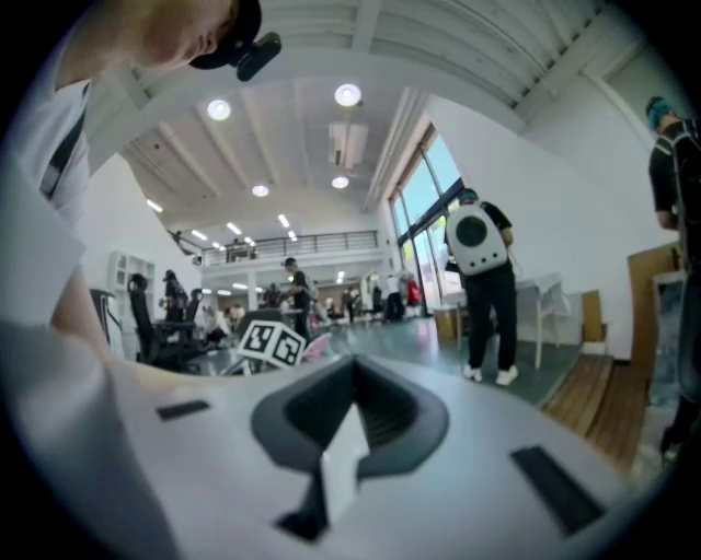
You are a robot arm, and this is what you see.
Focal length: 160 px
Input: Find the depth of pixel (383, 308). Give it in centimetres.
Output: 494.3
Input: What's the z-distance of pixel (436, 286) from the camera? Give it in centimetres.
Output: 379.2
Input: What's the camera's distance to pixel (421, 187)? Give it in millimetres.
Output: 3898
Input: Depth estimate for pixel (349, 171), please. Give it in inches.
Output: 205.6
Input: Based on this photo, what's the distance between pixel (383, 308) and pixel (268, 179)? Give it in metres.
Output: 6.635
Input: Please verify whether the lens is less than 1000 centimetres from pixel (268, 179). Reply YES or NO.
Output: YES
